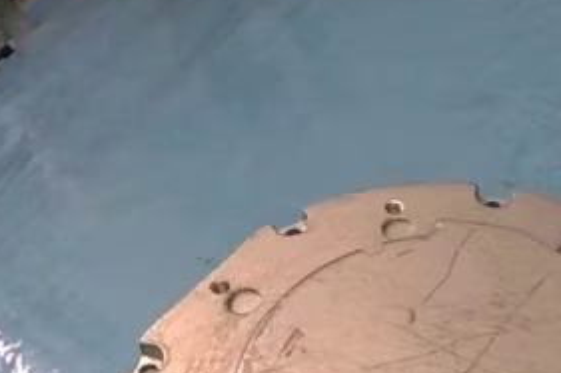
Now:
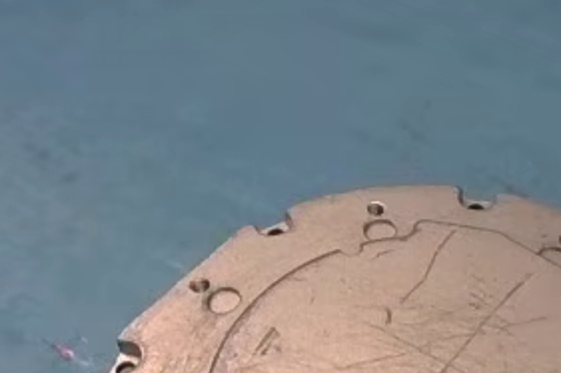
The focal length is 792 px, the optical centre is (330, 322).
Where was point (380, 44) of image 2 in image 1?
[491, 109]
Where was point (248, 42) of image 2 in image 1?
[376, 132]
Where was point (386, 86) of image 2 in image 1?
[497, 146]
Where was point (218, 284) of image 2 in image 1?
moved
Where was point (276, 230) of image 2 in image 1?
moved
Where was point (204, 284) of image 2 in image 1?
moved
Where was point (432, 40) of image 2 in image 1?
[539, 95]
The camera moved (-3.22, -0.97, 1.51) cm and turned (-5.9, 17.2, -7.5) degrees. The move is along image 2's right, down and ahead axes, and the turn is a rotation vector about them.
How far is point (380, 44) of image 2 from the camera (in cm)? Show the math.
Match in image 1: (491, 109)
Lens distortion: small
Corrected for the turn = (491, 109) rotated by (5.9, -17.2, 7.5) degrees = (285, 32)
Parallax in x = 285 - 380 = -95 px
Pixels from centre = 285 - 330 = -45 px
Depth = (focal length × move right - pixels from centre × move ahead) / parallax = (792 × (-3.22) - (-45) × 1.51) / (-95) = (-2550.24 - (-67.95)) / (-95) = -2482.29 / (-95) = 26.1 cm
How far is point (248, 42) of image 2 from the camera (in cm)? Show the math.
Match in image 1: (376, 132)
Lens distortion: small
Corrected for the turn = (376, 132) rotated by (5.9, -17.2, 7.5) degrees = (164, 29)
Parallax in x = 164 - 248 = -84 px
Pixels from centre = 164 - 330 = -166 px
Depth = (focal length × move right - pixels from centre × move ahead) / parallax = (792 × (-3.22) - (-166) × 1.51) / (-84) = (-2550.24 - (-250.66)) / (-84) = -2299.58 / (-84) = 27.4 cm
